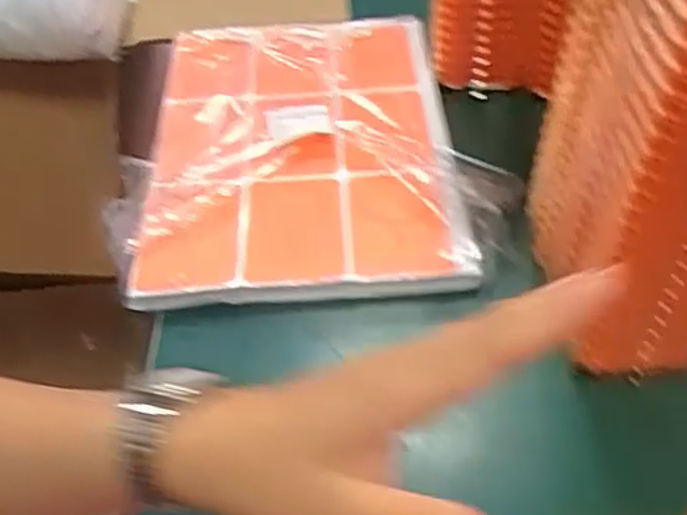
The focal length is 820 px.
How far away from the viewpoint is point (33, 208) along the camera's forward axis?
0.815 m

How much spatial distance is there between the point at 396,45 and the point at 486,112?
0.107 metres

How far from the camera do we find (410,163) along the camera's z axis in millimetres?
624

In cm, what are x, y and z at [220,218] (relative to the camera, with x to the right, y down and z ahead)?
(-8.7, -2.7, 58.3)

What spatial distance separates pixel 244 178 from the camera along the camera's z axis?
0.625 meters

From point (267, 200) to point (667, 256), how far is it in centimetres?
29.8

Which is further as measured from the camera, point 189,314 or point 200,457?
point 189,314

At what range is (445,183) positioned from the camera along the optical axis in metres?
0.596

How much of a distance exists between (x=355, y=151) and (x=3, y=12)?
0.347 m

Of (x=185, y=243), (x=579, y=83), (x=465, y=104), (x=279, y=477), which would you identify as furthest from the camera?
(x=465, y=104)

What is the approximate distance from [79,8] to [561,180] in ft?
1.476

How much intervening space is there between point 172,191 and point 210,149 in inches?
1.96

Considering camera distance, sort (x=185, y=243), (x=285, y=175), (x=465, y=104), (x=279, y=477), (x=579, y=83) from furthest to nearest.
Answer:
(x=465, y=104)
(x=285, y=175)
(x=185, y=243)
(x=579, y=83)
(x=279, y=477)

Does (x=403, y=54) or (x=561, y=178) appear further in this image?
(x=403, y=54)

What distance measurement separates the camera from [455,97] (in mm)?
734

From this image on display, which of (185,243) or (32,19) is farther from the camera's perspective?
(32,19)

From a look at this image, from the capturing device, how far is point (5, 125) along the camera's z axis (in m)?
0.782

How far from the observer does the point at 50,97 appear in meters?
0.769

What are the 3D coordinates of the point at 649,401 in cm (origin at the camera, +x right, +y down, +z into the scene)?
(22.2, 10.4, 59.3)

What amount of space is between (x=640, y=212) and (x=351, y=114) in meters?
0.328

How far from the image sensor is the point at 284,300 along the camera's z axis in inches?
21.91

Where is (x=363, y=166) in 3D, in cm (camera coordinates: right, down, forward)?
(1.5, -7.1, 63.9)

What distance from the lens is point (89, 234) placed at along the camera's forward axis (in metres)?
0.820
